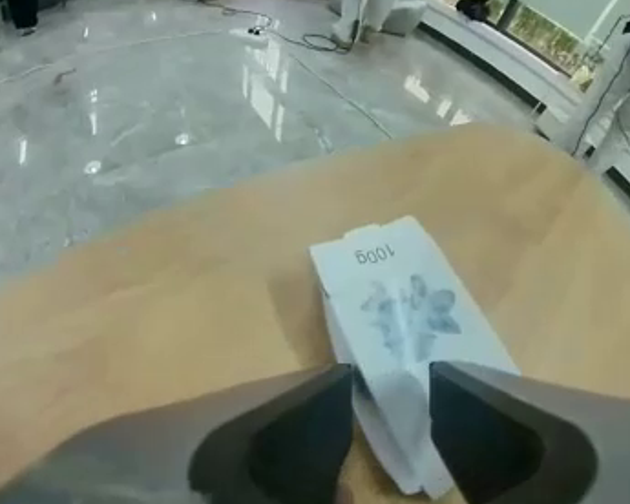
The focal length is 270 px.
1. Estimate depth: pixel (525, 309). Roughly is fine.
6 in.
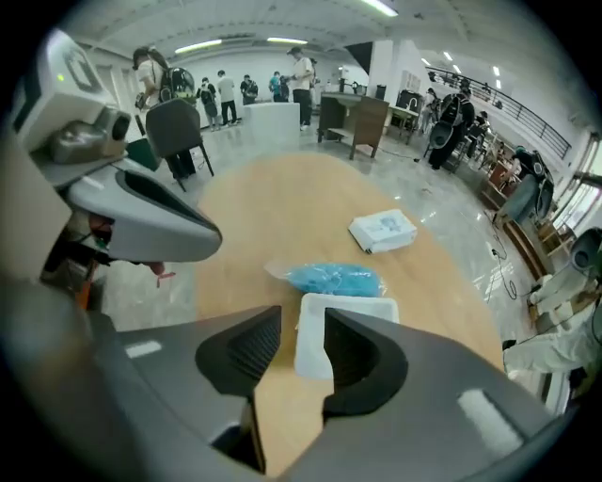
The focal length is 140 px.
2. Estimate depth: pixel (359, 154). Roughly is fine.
67 in.
